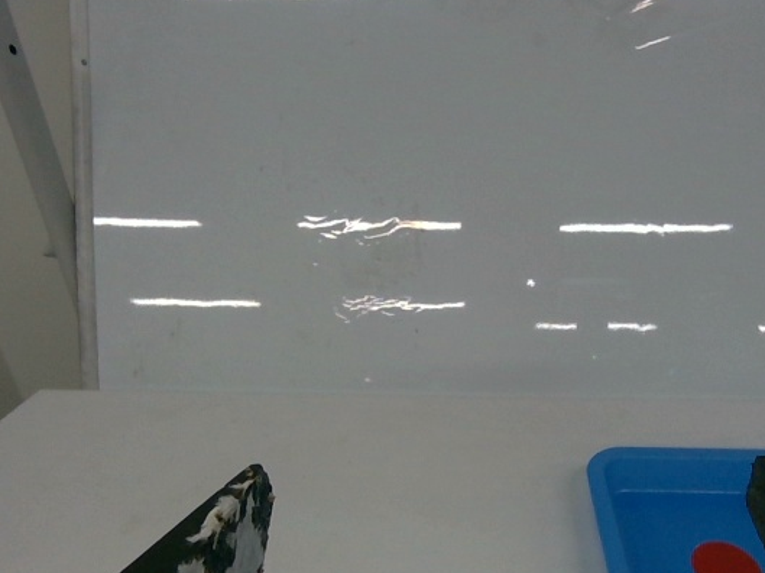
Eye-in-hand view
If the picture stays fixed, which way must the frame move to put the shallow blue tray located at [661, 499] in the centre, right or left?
right
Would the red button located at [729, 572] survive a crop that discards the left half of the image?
yes
